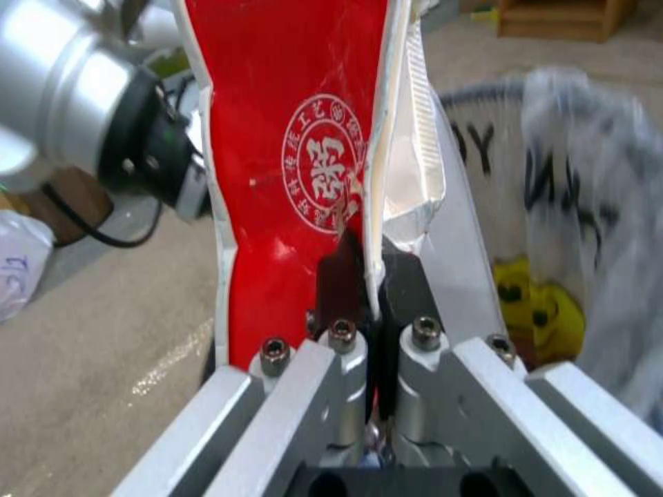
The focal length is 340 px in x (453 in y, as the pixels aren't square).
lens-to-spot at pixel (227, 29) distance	124mm.
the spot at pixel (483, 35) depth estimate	1478mm.
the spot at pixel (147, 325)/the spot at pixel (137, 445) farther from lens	The spot at pixel (147, 325).
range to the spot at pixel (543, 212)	196mm.
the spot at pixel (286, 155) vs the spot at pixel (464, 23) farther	The spot at pixel (464, 23).
